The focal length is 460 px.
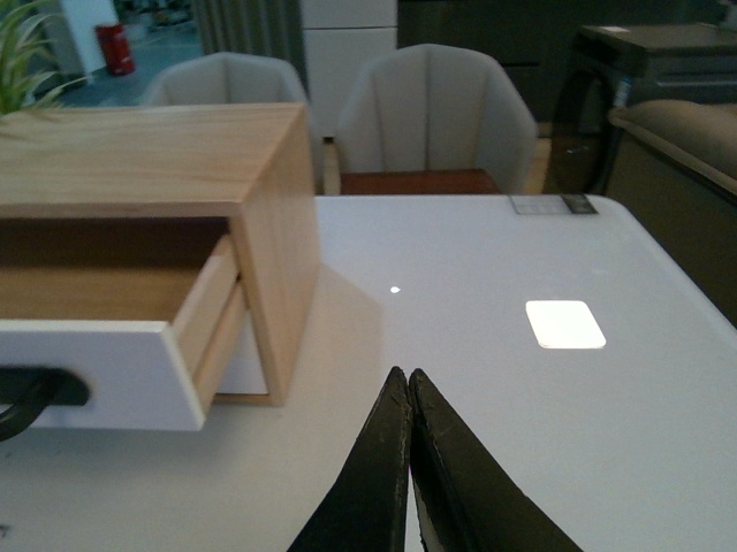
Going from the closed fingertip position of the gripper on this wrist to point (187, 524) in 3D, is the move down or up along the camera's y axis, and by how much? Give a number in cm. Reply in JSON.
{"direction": "down", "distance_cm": 16.7}

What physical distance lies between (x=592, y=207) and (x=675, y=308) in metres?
0.27

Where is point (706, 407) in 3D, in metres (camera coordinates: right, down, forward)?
(0.329, 0.123, 0.442)

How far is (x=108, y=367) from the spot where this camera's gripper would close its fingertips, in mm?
193

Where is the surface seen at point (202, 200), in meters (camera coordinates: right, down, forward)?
(-0.113, -0.055, 0.309)

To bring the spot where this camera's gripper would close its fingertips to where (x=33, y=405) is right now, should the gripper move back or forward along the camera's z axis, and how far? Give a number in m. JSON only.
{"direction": "forward", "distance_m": 0.129}

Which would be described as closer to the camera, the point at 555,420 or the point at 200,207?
the point at 200,207

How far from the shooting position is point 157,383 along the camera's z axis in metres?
0.24

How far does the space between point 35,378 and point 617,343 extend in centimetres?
53.6

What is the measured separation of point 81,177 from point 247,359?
0.639ft

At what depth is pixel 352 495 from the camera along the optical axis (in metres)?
0.06

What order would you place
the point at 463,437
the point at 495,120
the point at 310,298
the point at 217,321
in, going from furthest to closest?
the point at 495,120
the point at 310,298
the point at 217,321
the point at 463,437

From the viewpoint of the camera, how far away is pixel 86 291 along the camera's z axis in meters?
0.37

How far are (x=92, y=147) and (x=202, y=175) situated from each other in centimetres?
14.9

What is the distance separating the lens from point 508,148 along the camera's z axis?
1.09 m

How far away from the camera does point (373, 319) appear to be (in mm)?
552

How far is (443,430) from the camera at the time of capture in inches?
3.06

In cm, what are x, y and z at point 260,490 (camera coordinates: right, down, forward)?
(-8.8, 17.1, 37.2)

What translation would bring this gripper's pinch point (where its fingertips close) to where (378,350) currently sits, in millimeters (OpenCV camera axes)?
(3, 54, 408)

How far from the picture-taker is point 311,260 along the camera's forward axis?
1.894 ft

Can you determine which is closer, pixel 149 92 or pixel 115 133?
pixel 115 133

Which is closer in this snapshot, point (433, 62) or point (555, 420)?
point (555, 420)

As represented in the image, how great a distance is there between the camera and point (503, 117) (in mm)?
1086

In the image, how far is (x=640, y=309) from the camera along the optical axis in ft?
1.85

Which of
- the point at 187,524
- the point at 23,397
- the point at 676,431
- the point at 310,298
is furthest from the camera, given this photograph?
the point at 310,298

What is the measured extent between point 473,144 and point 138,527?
3.505 ft

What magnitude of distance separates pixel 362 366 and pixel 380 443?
417 millimetres
